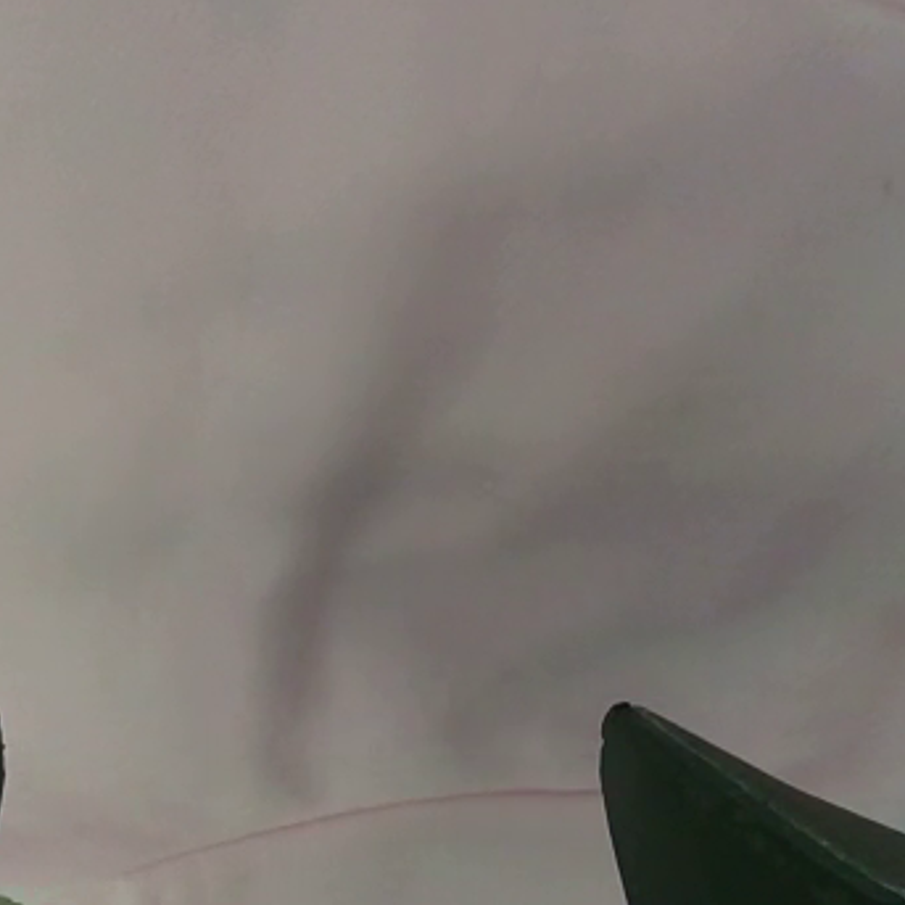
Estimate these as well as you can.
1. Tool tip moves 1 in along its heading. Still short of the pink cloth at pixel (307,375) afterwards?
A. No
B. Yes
B. Yes
